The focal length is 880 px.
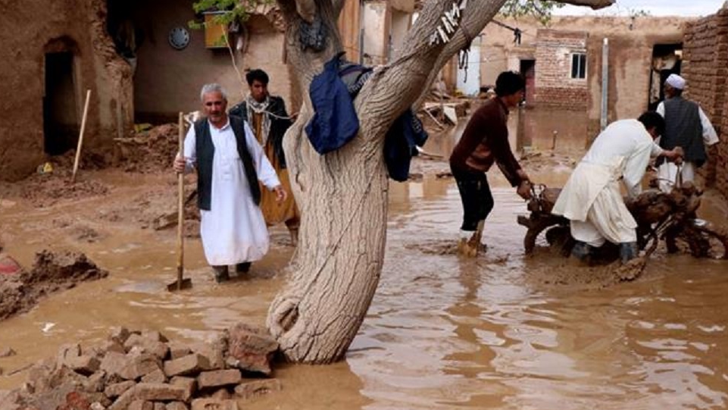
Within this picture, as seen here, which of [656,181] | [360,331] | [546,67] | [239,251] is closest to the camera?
[360,331]

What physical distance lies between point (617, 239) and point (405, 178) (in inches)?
108

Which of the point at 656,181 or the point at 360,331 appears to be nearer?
the point at 360,331

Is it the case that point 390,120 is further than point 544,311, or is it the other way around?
point 544,311

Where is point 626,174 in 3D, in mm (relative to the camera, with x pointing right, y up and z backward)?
(2233, 258, -7574)

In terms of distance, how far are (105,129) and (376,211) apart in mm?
9114

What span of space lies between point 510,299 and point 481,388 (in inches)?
76.7

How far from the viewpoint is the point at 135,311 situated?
21.1 feet

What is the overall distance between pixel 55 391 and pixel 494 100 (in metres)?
5.00

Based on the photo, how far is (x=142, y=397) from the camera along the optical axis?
4427 millimetres

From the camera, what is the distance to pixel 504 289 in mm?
7153

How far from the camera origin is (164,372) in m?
4.74

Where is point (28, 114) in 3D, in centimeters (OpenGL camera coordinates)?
(-453, 122, -1186)

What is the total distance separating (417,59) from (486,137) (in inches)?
118

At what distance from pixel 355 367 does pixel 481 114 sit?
3.38 meters

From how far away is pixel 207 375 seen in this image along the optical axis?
4.74 m

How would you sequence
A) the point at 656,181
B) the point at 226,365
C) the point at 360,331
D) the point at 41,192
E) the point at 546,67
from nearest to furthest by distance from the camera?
the point at 226,365 < the point at 360,331 < the point at 656,181 < the point at 41,192 < the point at 546,67

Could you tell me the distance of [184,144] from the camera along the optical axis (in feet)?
23.2

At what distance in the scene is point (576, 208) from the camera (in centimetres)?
761

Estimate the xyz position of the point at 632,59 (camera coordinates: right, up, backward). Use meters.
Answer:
(5.29, 2.86, -17.51)

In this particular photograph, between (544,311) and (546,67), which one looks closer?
(544,311)

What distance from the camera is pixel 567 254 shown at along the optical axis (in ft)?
26.7

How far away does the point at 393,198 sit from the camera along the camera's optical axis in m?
11.8
